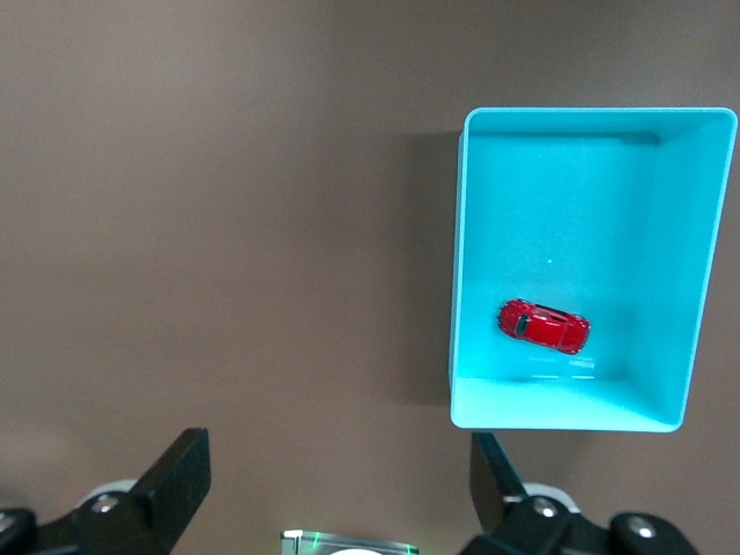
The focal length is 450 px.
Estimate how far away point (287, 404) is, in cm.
57.8
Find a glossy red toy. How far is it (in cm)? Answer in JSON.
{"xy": [525, 320], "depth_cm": 50.6}
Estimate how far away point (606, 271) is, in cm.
52.4
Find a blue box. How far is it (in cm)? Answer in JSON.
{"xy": [590, 207], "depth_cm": 51.0}
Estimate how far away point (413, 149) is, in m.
0.503
